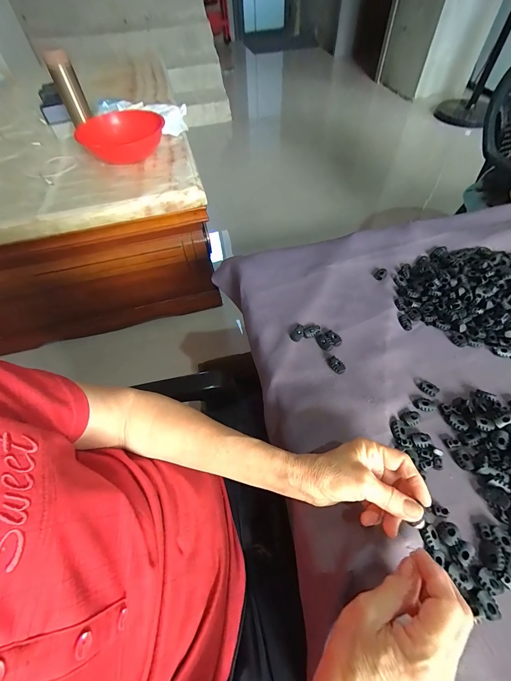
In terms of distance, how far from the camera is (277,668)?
30.9 centimetres

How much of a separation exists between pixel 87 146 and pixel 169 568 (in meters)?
1.11

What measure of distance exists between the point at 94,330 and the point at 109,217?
51.1 cm

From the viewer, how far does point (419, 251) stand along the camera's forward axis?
21.40 inches

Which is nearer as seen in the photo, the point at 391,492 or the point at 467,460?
the point at 391,492

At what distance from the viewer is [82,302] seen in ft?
3.33

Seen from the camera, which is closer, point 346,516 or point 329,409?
point 346,516

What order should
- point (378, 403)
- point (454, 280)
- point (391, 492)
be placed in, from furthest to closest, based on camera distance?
point (454, 280), point (378, 403), point (391, 492)

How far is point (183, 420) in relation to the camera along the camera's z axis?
0.33 metres

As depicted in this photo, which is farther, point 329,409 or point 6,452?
point 329,409

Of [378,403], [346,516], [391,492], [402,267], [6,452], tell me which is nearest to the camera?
[6,452]

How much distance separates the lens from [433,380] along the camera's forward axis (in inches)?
15.71

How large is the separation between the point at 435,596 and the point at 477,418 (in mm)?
213

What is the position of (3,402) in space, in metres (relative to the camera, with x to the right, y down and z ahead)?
(-0.178, 0.044, 0.206)

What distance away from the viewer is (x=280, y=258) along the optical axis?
1.766 feet

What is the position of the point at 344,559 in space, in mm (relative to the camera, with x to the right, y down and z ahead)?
(87, 215, 286)

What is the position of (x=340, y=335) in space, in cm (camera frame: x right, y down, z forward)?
(12.9, -0.7, 44.3)

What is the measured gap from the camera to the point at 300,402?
0.38 m

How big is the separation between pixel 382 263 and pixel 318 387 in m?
0.28

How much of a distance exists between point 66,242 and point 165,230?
271 millimetres

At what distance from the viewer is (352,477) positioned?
265mm

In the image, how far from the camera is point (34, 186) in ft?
2.82

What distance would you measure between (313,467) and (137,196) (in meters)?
0.83
